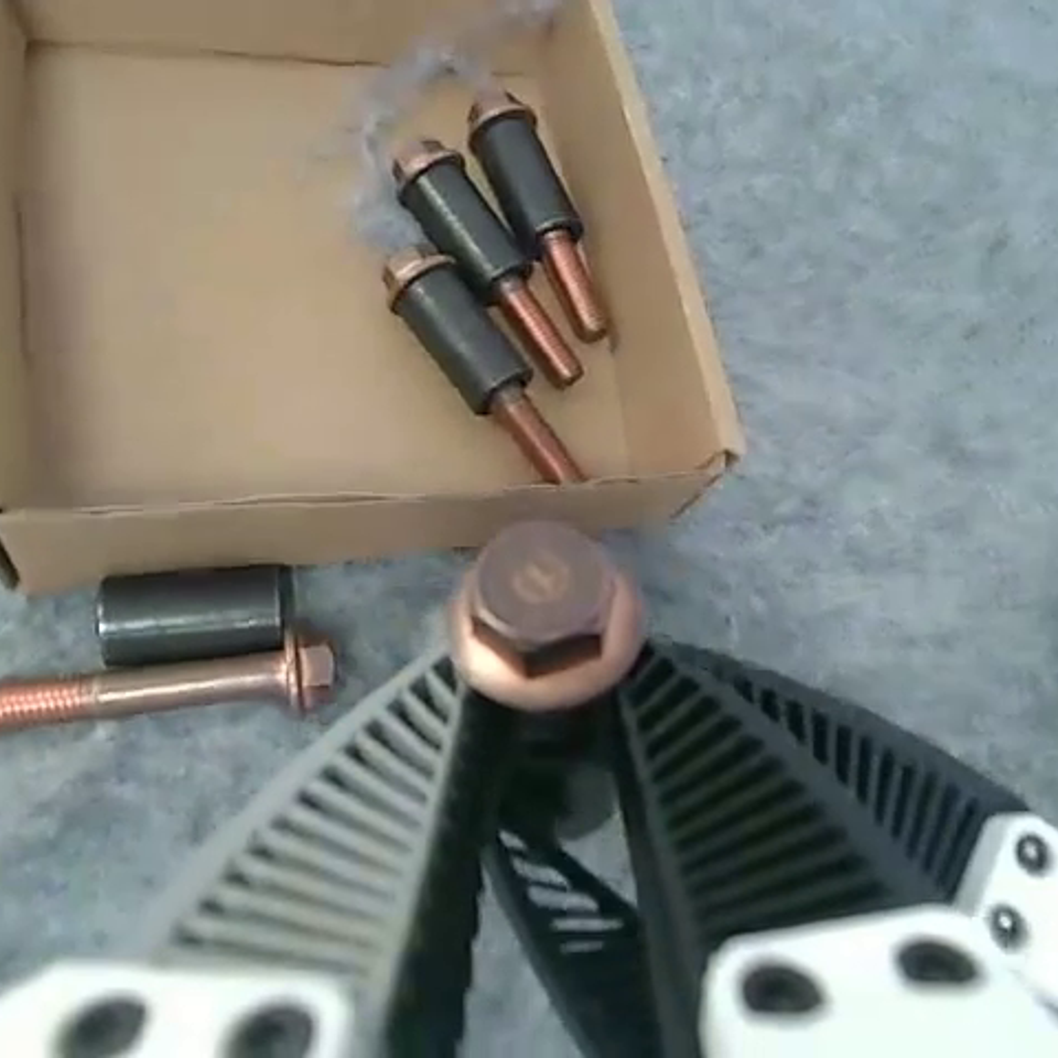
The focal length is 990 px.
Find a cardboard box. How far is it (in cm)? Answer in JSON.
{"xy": [195, 287], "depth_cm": 25.2}
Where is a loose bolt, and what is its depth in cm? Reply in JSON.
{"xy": [120, 695], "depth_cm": 20.2}
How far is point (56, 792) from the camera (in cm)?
20.3
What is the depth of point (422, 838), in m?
0.091
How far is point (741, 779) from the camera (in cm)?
10.0
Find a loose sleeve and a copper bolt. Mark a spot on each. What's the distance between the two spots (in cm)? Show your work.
Loose sleeve: at (195, 616), depth: about 19.9 cm
Copper bolt: at (543, 602), depth: about 11.3 cm
Offset across the image: about 7.8 cm
Depth offset = 19.9 - 11.3 = 8.6 cm
Straight-line distance = sqrt(offset across the image^2 + depth offset^2) = sqrt(7.8^2 + 8.6^2) = 11.6 cm
